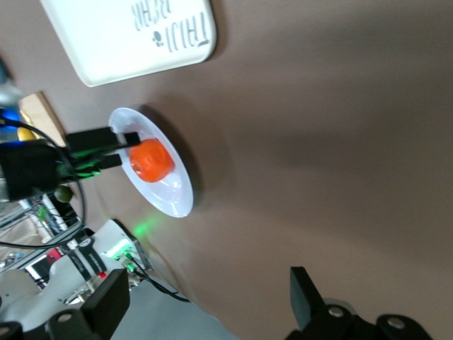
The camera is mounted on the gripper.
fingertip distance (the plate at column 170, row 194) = 0.363 m
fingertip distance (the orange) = 0.307 m
